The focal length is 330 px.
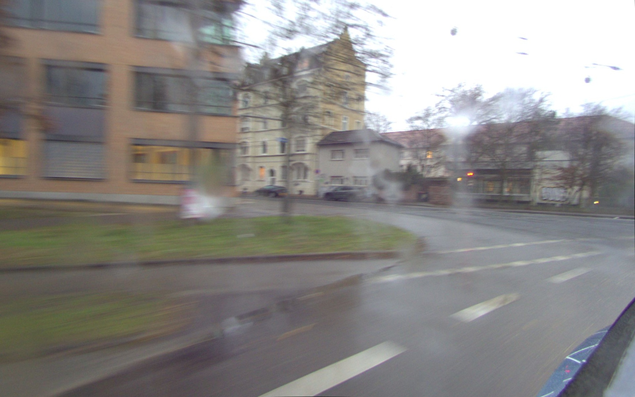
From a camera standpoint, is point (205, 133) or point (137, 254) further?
point (205, 133)

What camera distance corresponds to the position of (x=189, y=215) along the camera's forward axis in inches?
389

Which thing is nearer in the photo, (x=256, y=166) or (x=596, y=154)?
(x=596, y=154)

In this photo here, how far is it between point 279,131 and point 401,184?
19.6 meters

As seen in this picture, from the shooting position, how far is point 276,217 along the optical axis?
12772mm

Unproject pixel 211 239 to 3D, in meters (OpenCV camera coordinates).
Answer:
(-2.39, 1.01, 7.69)

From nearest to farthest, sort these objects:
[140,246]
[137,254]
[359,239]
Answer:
[137,254]
[140,246]
[359,239]

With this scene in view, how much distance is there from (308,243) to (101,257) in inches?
160

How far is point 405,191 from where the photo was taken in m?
34.5

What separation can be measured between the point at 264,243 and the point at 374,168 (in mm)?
30503

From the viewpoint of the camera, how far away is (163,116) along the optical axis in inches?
659

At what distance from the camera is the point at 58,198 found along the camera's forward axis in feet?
53.4

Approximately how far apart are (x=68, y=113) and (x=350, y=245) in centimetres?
1643

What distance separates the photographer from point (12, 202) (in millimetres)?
13769

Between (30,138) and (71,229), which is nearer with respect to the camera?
(71,229)

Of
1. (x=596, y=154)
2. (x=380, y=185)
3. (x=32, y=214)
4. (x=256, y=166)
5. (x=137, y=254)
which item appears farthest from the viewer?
(x=256, y=166)

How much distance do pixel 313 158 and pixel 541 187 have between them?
1028 inches

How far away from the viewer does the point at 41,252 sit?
594 cm

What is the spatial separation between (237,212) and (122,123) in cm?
763

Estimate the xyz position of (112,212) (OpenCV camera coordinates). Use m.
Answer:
(-7.82, 0.67, 12.77)

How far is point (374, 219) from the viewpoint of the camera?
1413 cm

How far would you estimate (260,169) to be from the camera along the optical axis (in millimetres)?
48660

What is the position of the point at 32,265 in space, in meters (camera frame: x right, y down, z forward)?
(-4.51, 1.10, 5.28)
